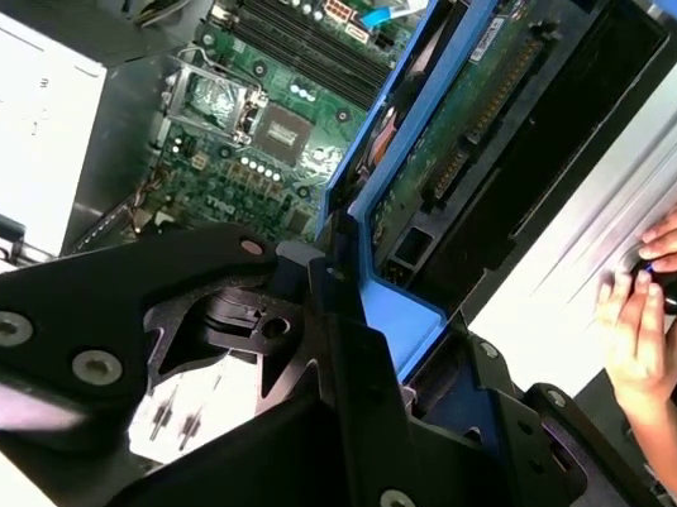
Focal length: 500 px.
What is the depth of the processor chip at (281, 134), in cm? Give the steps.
True span ≈ 4.1 cm
Edges: (271, 156), (293, 112)
Apparent span = √((293 − 271)² + (156 − 112)²) = 49 px
Distance from the camera = focal length × true span / apparent span = 500 × 4.1 / 49 = 41.8 cm
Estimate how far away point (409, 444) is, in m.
0.077
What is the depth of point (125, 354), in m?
0.070
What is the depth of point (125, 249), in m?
0.089
